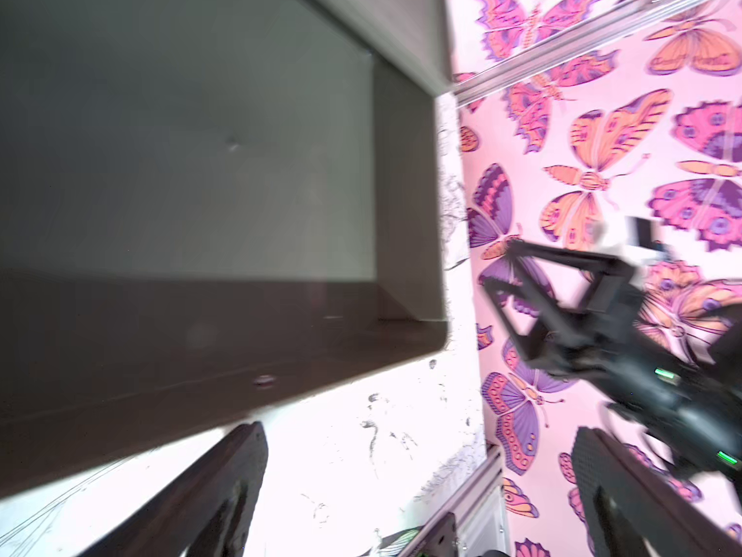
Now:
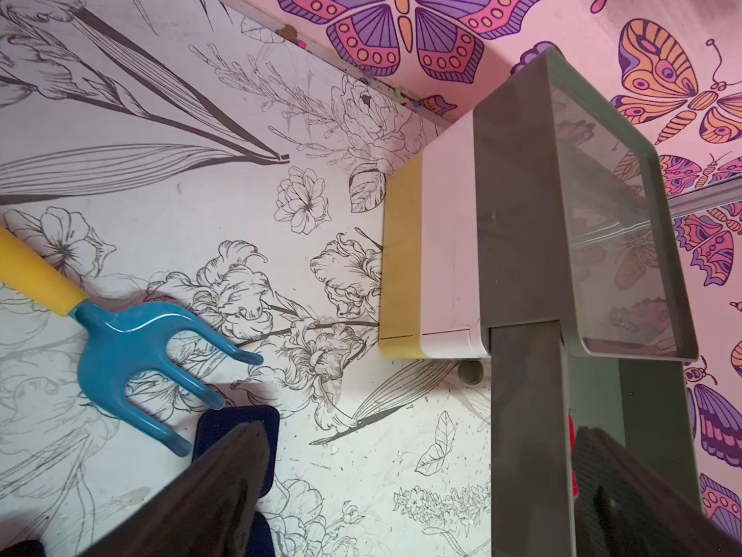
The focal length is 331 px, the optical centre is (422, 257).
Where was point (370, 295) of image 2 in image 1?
out of view
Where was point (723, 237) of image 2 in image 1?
[542, 104]
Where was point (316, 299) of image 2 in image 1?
out of view
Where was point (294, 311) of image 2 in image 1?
out of view
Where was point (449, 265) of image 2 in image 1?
out of view
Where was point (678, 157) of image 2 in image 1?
out of view
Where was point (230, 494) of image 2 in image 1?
on the gripper
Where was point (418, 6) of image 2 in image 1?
out of view
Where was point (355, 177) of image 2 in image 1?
out of view
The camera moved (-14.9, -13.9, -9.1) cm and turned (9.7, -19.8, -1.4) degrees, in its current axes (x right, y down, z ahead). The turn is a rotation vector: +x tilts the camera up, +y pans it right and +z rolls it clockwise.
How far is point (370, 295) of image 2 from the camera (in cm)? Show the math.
Same point in image 1: out of view, so can't triangulate
Estimated depth ≈ 35.4 cm
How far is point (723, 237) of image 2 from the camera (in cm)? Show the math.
Same point in image 1: (542, 104)
Lens distortion: small, but non-square pixels can throw off triangulation
Estimated depth ≈ 68.1 cm
